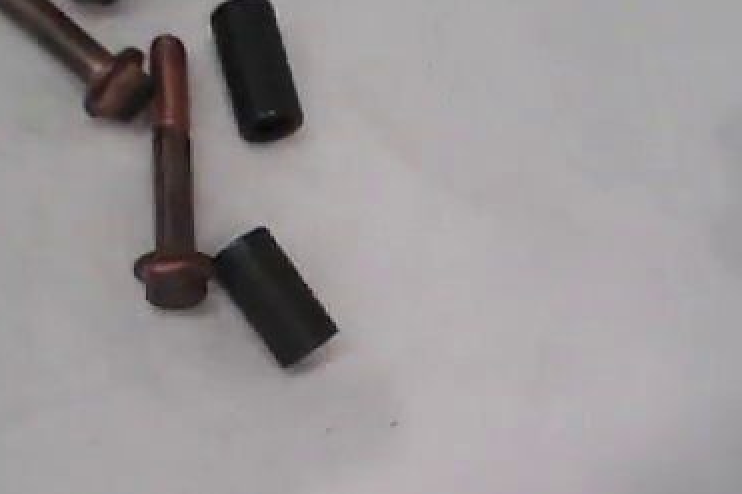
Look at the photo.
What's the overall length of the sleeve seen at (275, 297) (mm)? 35mm
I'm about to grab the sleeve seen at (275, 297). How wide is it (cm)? 1.8cm
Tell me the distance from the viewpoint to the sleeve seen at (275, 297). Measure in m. 0.257m
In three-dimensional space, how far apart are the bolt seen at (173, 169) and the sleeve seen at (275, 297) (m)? 0.044m
